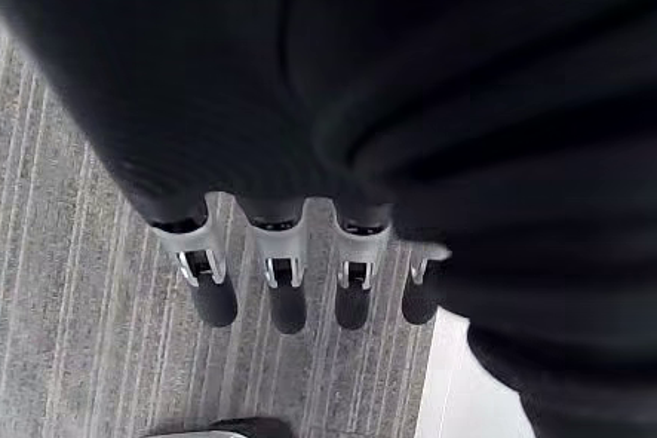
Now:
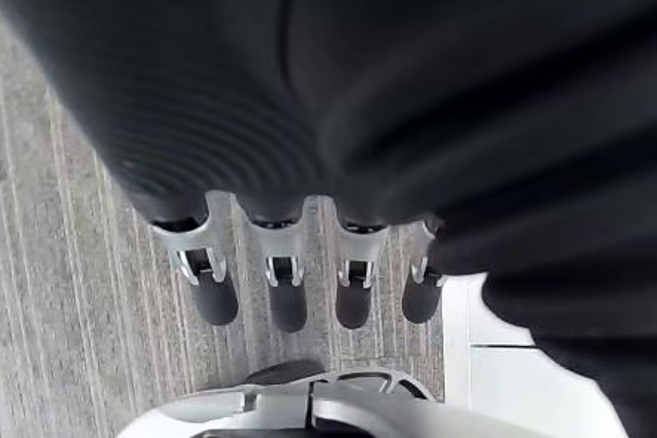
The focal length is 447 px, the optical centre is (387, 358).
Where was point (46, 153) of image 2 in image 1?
[74, 163]
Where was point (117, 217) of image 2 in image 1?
[127, 240]
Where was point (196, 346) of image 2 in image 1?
[170, 381]
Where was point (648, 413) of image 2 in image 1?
on the gripper
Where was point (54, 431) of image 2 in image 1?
out of view
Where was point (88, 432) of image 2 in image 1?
out of view
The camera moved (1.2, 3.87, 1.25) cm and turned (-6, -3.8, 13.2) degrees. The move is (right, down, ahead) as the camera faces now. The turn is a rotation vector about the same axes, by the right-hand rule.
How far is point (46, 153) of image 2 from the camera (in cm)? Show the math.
Same point in image 1: (74, 163)
Lens distortion: small
Corrected for the turn = (74, 163) rotated by (6, 3.8, -13.2) degrees = (63, 191)
Disparity in y = 191 − 153 = 38 px
Pixels from centre = 191 − 358 = -167 px
Depth = (focal length × move down − pixels from centre × move ahead) ÷ disparity = (447 × 3.87 − (-167) × 1.25) ÷ 38 = (1729.89 − (-208.75)) ÷ 38 = 1938.64 ÷ 38 = 51.0 cm
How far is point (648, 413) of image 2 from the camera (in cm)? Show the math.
Same point in image 1: it moves with the camera, so can't triangulate
Estimated depth ≈ 8.1 cm
